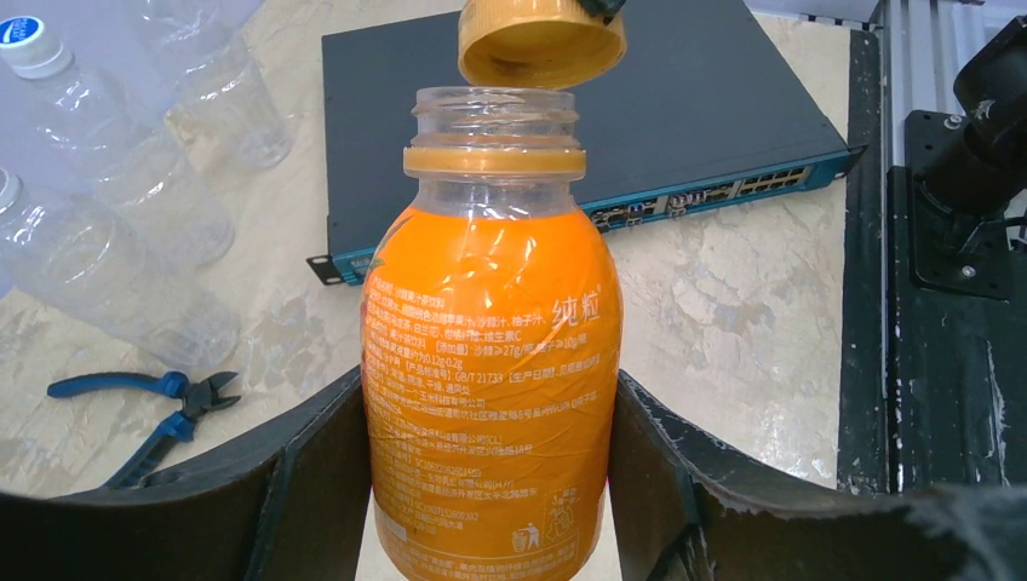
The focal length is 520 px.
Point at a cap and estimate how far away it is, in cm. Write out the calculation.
Position in the image: (537, 42)
Edge pixels: (459, 44), (625, 44)
Apparent span = 625 - 459 = 166 px
Actual span ≈ 3.8 cm
Depth = focal length * actual span / apparent span = 520 * 3.8 / 166 = 11.9 cm
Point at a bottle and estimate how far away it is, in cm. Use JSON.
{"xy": [489, 305], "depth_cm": 9.7}
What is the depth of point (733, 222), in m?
0.462
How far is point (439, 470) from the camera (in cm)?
10.8
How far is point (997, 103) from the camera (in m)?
0.353
